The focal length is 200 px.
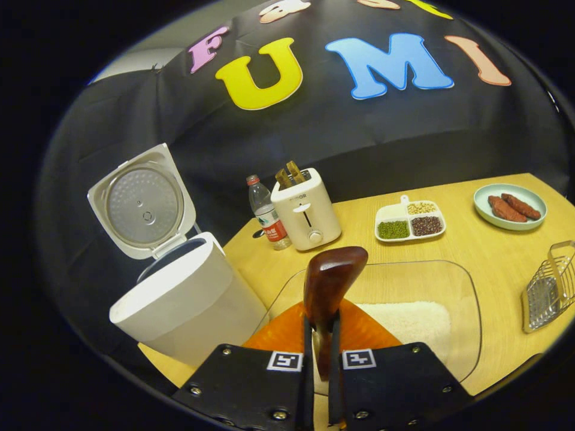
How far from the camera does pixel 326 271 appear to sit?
0.269 ft

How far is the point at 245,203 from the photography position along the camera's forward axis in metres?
0.813

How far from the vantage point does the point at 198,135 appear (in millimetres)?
708

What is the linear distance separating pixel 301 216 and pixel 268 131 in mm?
408

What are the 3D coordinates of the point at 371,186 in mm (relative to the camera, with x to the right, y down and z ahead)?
(270, -109, 579)

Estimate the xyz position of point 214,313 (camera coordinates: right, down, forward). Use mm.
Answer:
(-104, 144, 214)

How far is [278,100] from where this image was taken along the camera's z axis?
0.546m

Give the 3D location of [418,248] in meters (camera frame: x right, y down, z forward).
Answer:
(0.252, 0.073, 0.307)

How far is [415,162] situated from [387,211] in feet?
0.693

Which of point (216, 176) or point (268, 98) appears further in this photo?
point (216, 176)

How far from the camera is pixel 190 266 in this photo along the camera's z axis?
22.4cm

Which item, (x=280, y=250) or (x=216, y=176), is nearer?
(x=280, y=250)

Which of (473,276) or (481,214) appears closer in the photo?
(473,276)

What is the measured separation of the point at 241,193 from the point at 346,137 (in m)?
0.481

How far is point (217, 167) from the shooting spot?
0.763m

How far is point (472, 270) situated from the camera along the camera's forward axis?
188 mm

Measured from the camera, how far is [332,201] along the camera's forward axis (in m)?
0.673

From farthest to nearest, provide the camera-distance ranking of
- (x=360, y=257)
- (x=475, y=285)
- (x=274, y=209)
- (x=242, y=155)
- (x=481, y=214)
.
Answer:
1. (x=242, y=155)
2. (x=274, y=209)
3. (x=481, y=214)
4. (x=475, y=285)
5. (x=360, y=257)

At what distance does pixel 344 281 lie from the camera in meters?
0.084

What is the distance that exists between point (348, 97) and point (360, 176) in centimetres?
29.6

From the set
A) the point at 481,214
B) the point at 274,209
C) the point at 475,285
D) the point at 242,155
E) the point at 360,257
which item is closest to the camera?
the point at 360,257

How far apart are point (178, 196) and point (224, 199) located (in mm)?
438

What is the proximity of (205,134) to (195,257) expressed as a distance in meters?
0.677
